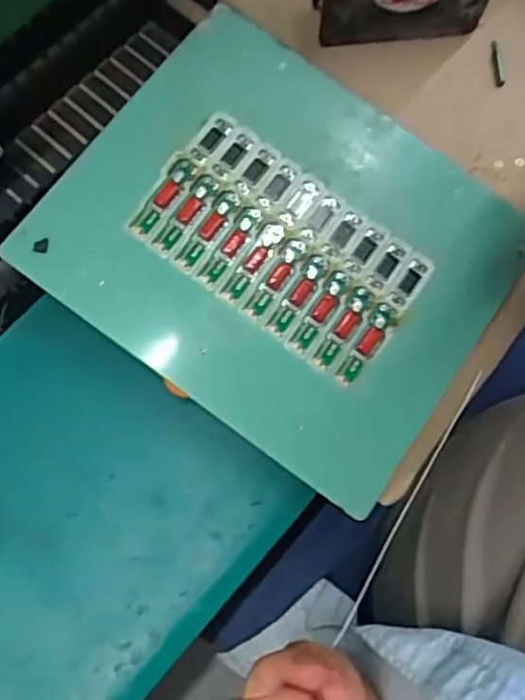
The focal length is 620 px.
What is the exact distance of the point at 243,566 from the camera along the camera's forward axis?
0.372 metres

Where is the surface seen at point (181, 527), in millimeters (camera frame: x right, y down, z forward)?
(-47, 103, 369)

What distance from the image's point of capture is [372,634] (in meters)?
0.354

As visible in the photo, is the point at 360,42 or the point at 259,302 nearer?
the point at 259,302

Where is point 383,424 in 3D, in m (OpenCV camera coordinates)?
(0.071, 0.043, 0.368)

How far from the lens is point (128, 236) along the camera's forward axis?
367 millimetres

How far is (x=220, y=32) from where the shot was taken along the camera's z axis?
376 mm

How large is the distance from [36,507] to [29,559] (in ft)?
0.094

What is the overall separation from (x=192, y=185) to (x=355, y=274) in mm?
113

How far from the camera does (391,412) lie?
370mm

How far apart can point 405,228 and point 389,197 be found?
0.87 inches

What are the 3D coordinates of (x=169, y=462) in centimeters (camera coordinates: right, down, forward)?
(-5.5, 6.6, 37.5)

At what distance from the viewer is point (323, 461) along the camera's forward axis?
1.178ft

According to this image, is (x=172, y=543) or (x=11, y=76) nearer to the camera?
(x=172, y=543)

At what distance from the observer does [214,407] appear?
1.174ft

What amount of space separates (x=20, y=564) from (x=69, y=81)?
0.332m

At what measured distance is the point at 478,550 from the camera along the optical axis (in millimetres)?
362

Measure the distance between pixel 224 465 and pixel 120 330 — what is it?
0.101 metres

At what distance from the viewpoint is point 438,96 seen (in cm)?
44.6

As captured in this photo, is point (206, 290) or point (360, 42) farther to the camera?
point (360, 42)

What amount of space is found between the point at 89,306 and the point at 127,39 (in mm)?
220
